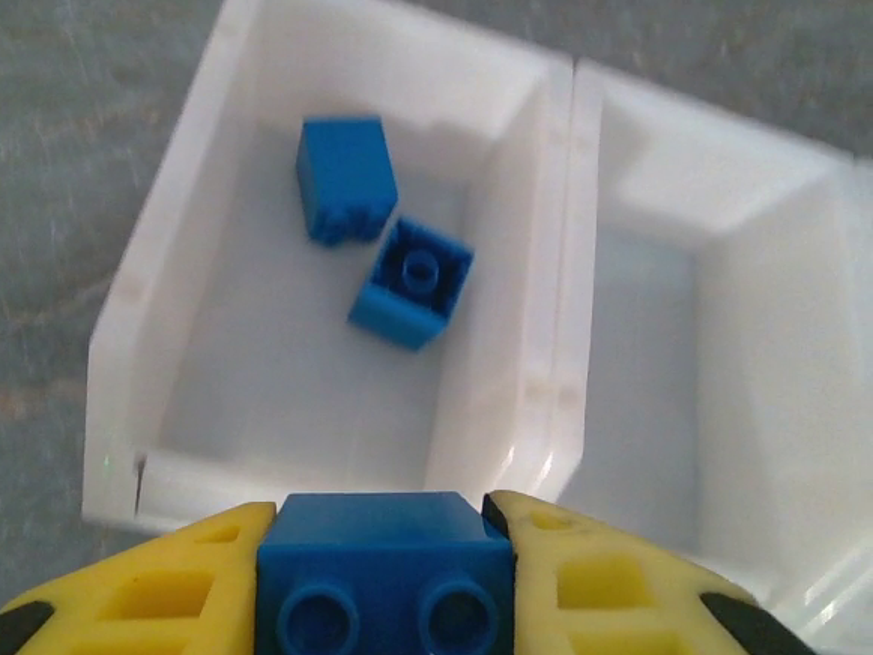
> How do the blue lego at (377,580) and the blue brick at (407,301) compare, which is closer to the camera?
blue lego
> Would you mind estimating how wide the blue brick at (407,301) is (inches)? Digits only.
1.3
